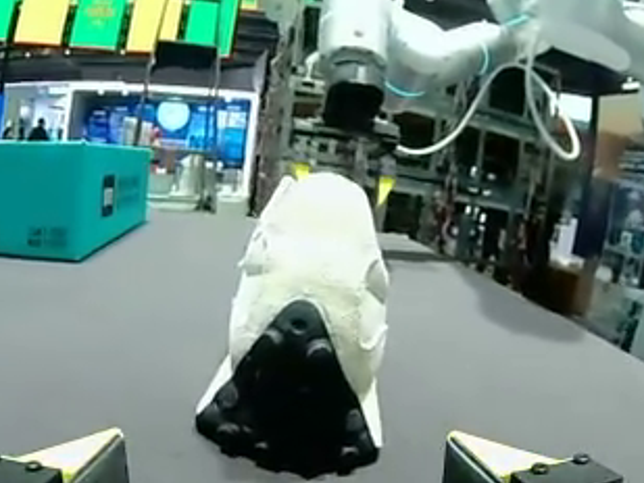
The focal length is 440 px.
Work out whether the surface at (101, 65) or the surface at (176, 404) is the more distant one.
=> The surface at (101, 65).
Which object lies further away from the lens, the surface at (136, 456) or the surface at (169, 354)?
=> The surface at (169, 354).
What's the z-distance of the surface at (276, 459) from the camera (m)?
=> 0.179 m.
